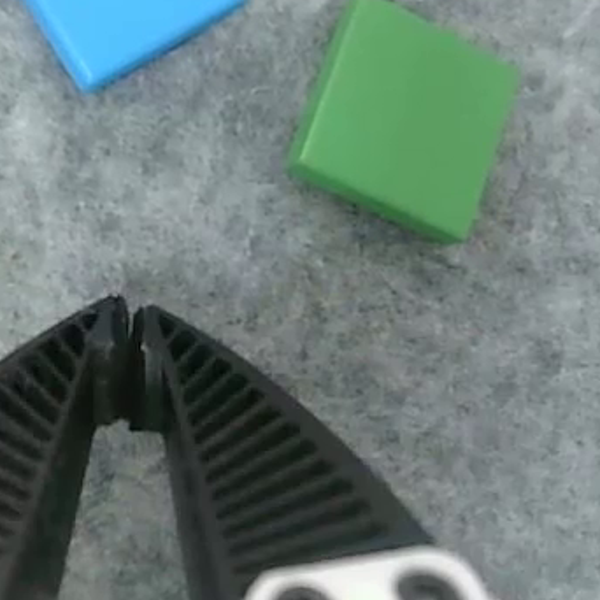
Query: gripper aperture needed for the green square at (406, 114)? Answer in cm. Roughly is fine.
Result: 4
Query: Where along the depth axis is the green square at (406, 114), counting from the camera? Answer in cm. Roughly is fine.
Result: 14
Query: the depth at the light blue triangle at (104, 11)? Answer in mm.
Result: 135
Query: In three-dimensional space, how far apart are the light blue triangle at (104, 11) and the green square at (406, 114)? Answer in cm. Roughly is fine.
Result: 6
